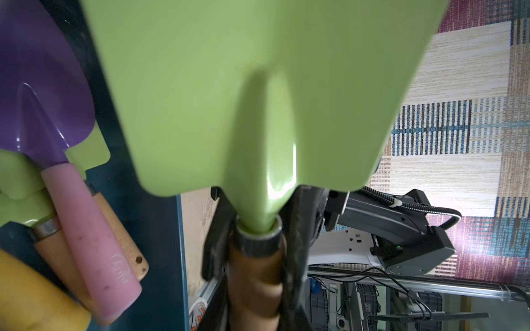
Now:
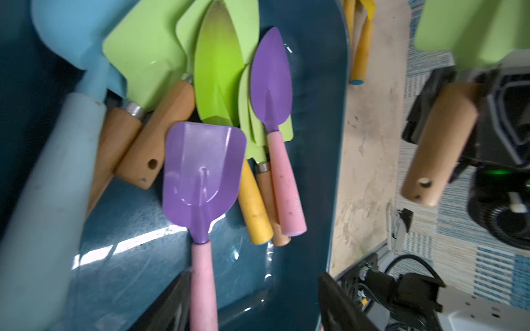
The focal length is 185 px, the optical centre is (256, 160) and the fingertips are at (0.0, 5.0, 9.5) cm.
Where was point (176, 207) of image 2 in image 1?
out of view
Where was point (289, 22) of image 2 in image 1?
out of view
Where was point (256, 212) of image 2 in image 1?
[36, 318]
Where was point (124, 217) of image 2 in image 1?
out of view
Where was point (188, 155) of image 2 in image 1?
out of view
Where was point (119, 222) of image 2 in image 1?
out of view
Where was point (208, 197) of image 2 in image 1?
out of view
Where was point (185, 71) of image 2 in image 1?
out of view
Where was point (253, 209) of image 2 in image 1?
[27, 317]
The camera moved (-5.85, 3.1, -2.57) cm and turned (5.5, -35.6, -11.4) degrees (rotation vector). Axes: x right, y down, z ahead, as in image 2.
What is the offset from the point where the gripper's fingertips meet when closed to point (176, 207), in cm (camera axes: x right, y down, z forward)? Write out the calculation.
Same point in image 1: out of view, so can't triangulate
Depth ≈ 15.1 cm
Right of the camera ≈ -6.5 cm
Down from the camera ≈ 3.6 cm
From the fingertips = (right, down, depth) - fingertips = (-6.5, 3.6, 15.1) - (0.0, 5.0, 9.5) = (-6.5, -1.4, 5.6) cm
Between the fingers? no
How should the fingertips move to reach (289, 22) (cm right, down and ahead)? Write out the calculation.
Same point in image 1: out of view, so can't triangulate
Depth ≈ 20.9 cm
Right of the camera ≈ 3.8 cm
Down from the camera ≈ -14.7 cm
From the fingertips = (right, down, depth) - fingertips = (3.8, -14.7, 20.9) - (0.0, 5.0, 9.5) = (3.8, -19.7, 11.4) cm
Between the fingers? no
